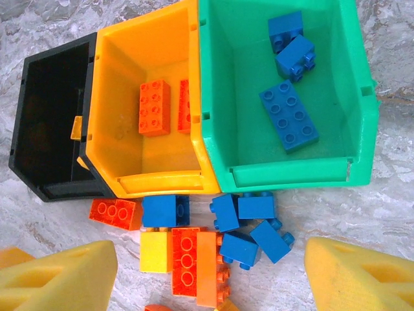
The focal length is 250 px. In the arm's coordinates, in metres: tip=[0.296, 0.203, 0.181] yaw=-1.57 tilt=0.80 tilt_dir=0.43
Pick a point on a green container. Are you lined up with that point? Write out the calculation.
Green container: pixel (290, 171)
Spot straight below the gripper: (273, 234)
Offset right in the picture: about 0.020 m
Offset up in the picture: about 0.050 m
Picture right, in the arm's axes = (cos(yaw), sin(yaw)) = (cos(-1.57), sin(-1.57)) = (0.001, -1.000)
Picture up, in the arm's axes = (-sin(yaw), cos(yaw)) = (1.000, 0.001)
Move = offset right * picture right + offset up * picture up = 0.020 * (0.001, -1.000) + 0.050 * (1.000, 0.001) = (0.050, -0.020) m
Target = tip + move = (0.296, 0.203) + (0.050, -0.020) = (0.346, 0.183) m
Length of the move = sqrt(0.050^2 + (-0.020)^2) = 0.054 m
Lined up (within 0.02 m)? 0.054 >= 0.02, so no
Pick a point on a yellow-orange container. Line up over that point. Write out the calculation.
Yellow-orange container: pixel (156, 178)
Spot straight below the gripper: (273, 234)
Offset right in the picture: about -0.106 m
Offset up in the picture: about 0.054 m
Picture right, in the arm's axes = (cos(yaw), sin(yaw)) = (cos(-1.57), sin(-1.57)) = (0.001, -1.000)
Picture up, in the arm's axes = (-sin(yaw), cos(yaw)) = (1.000, 0.001)
Move = offset right * picture right + offset up * picture up = -0.106 * (0.001, -1.000) + 0.054 * (1.000, 0.001) = (0.054, 0.106) m
Target = tip + move = (0.296, 0.203) + (0.054, 0.106) = (0.350, 0.309) m
Length of the move = sqrt(0.054^2 + 0.106^2) = 0.119 m
Lined up before moving (within 0.02 m)? 0.119 >= 0.02, so no
